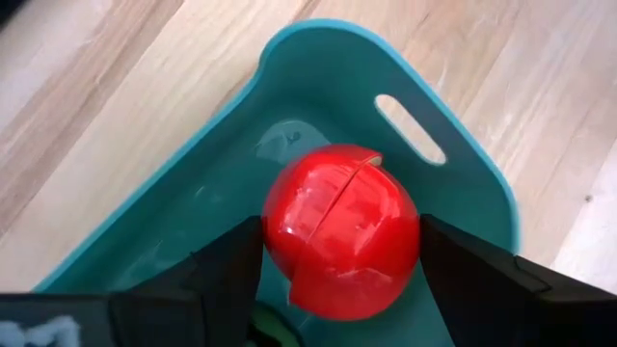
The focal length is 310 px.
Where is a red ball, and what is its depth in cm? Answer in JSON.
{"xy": [341, 220], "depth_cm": 7.9}
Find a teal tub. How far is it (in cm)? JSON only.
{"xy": [303, 107], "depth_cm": 13.4}
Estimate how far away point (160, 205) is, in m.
0.119
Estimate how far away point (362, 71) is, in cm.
10.2
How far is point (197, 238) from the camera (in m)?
0.130
